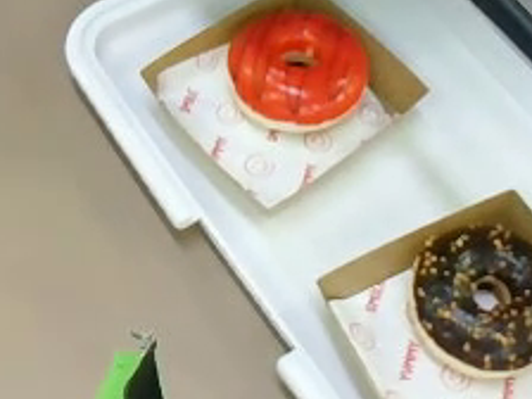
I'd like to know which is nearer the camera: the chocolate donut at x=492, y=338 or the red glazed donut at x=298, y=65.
The chocolate donut.

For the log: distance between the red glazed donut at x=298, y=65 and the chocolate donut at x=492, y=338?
8.5 in.

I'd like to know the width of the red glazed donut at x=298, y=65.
3.5 in.

